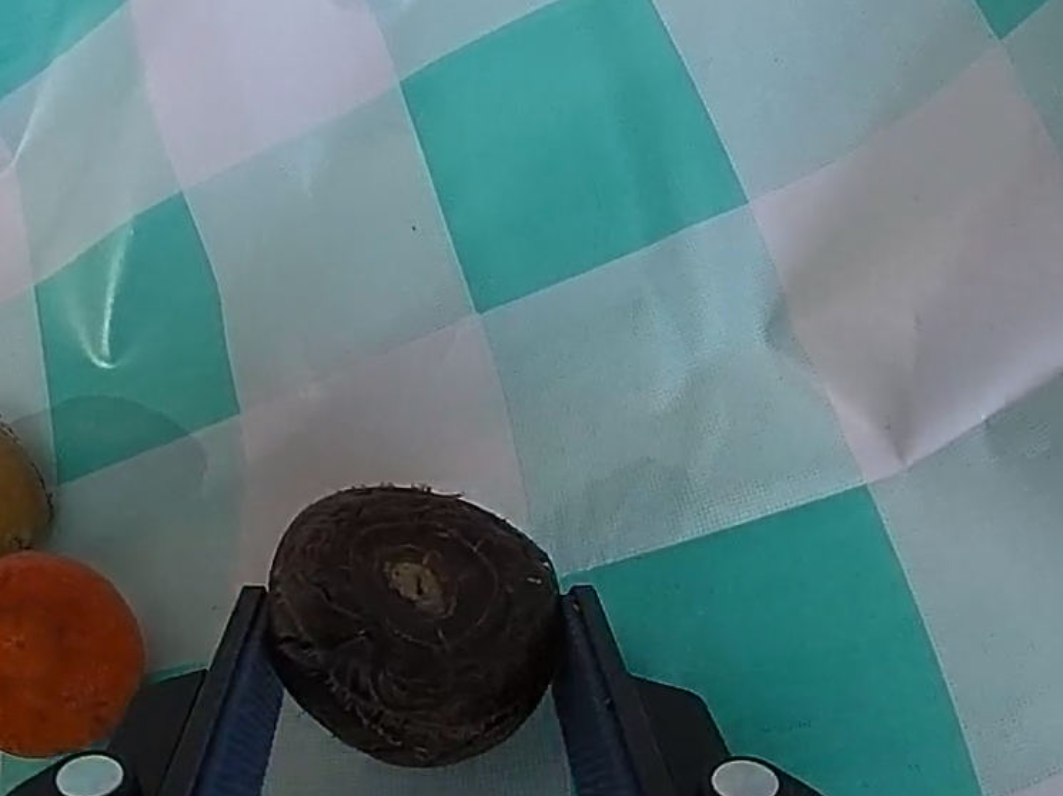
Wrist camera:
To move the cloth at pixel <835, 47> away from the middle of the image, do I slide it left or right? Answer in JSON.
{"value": "right"}

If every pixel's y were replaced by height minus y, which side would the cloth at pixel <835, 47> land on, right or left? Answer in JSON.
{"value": "right"}

